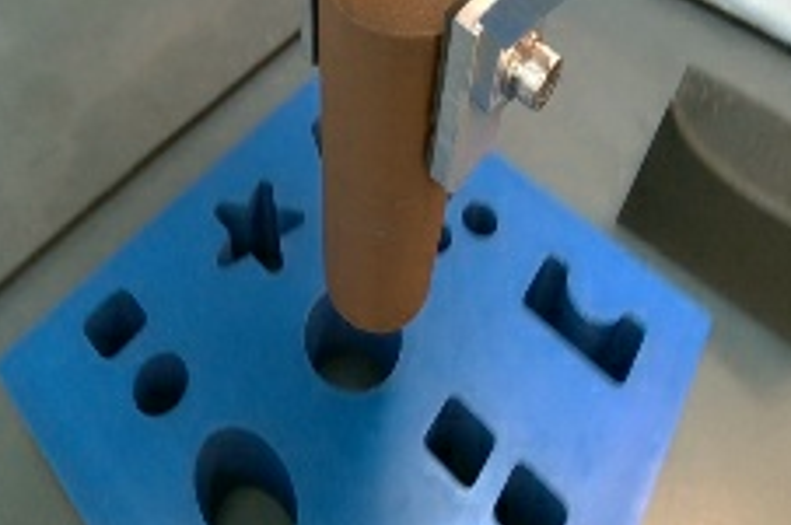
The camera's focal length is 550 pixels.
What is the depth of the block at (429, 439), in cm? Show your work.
Physical span ≈ 24.3 cm
Endpoints: (72, 298), (638, 522)
Span in the image = √((638 − 72)² + (522 − 298)²) = 609 px
Distance = focal length × physical span ÷ span in the image = 550 × 24.3 ÷ 609 = 21.9 cm
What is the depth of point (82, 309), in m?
0.241
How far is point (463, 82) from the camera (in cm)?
12.2
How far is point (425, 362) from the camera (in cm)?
23.4
